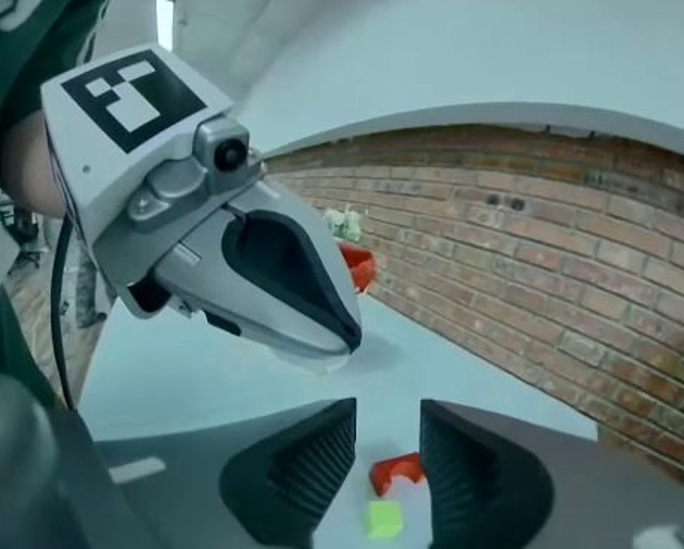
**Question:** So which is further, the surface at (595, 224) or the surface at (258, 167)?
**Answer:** The surface at (595, 224) lies farther out.

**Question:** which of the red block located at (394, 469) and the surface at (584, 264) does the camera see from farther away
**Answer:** The surface at (584, 264) is more distant.

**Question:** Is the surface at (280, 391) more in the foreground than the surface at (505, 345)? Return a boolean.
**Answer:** True

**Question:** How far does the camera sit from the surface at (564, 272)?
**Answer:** I'd say 37.5 cm.

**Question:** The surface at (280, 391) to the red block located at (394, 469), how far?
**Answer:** ~20.5 cm

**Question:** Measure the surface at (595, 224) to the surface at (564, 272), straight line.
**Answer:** Best guess: 14.1 cm.

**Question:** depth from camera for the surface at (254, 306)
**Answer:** Estimated at 10.2 cm.

